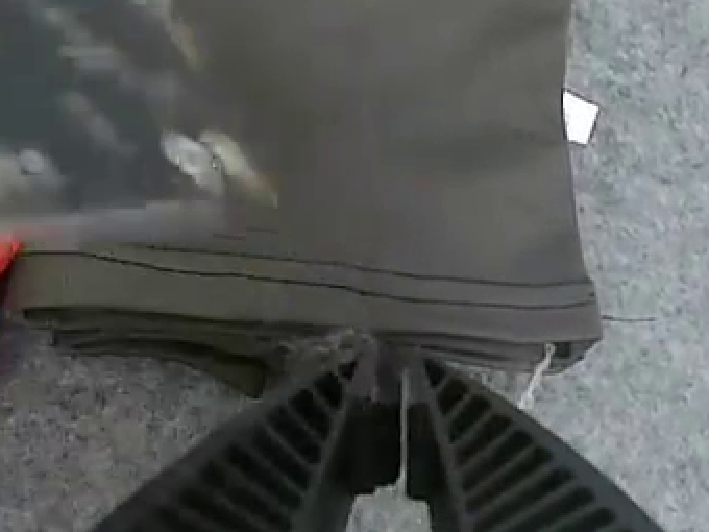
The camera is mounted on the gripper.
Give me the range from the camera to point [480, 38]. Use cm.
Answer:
28 cm.
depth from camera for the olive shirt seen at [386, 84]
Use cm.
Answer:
27 cm.
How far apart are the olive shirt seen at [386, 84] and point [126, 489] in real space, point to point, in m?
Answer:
0.13 m.
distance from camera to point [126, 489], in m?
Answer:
0.23 m.
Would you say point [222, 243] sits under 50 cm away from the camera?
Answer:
Yes.
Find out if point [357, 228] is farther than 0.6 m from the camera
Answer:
No.
